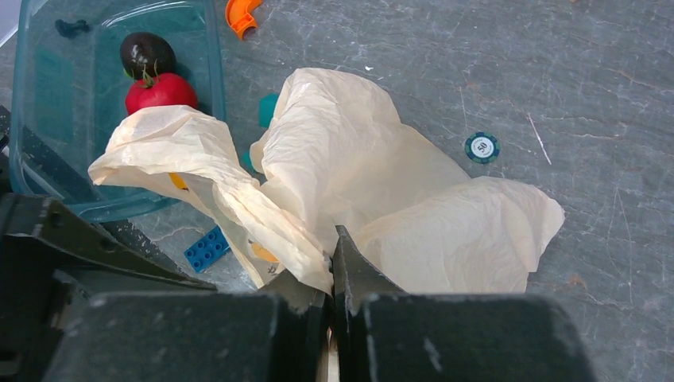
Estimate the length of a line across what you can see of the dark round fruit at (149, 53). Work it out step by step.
True span ≈ 6.3 cm
Endpoints: (120, 58), (171, 50)
Span in pixels = √((171 − 120)² + (58 − 50)²) = 52 px
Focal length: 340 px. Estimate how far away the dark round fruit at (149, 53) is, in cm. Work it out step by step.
Distance = focal length × true span / span in pixels = 340 × 6.3 / 52 = 41.2 cm
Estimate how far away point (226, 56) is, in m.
0.48
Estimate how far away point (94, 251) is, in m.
0.18
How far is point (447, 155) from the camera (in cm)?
41.7
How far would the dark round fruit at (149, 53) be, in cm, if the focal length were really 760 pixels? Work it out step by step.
Distance = focal length × true span / span in pixels = 760 × 6.3 / 52 = 92.1 cm
